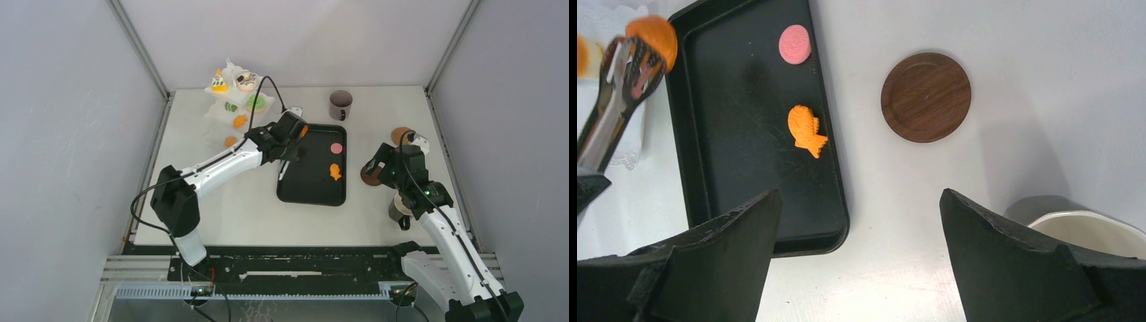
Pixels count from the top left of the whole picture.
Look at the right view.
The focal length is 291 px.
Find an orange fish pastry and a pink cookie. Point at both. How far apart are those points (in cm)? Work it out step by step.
Orange fish pastry: pixel (807, 130), depth ~ 32.7 cm
Pink cookie: pixel (794, 43), depth ~ 33.9 cm
Offset in the image plane ~ 10.4 cm
Depth offset = 33.9 - 32.7 = 1.2 cm
Straight-line distance = sqrt(offset in the image plane**2 + depth offset**2) = sqrt(10.4**2 + 1.2**2) = 10.5 cm
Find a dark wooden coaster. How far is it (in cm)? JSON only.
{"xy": [926, 96], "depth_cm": 28.7}
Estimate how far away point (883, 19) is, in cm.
30.6
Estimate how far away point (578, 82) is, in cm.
49.5
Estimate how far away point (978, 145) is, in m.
0.276
